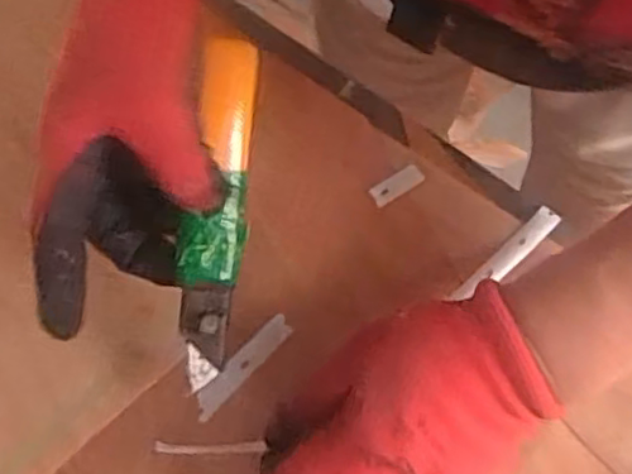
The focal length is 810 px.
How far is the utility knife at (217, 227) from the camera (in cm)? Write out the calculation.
Opposite edges: (240, 35), (191, 388)
Actual size across the view ≈ 16.6 cm
Size in the image = √((240 − 191)² + (388 − 35)²) = 356 px
Distance from the camera = focal length × actual size ÷ size in the image = 810 × 16.6 ÷ 356 = 37.8 cm
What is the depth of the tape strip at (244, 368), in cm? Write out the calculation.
Opposite edges: (286, 320), (198, 411)
Actual size across the view ≈ 6.5 cm
Size in the image = √((286 − 198)² + (411 − 320)²) = 127 px
Distance from the camera = focal length × actual size ÷ size in the image = 810 × 6.5 ÷ 127 = 41.5 cm
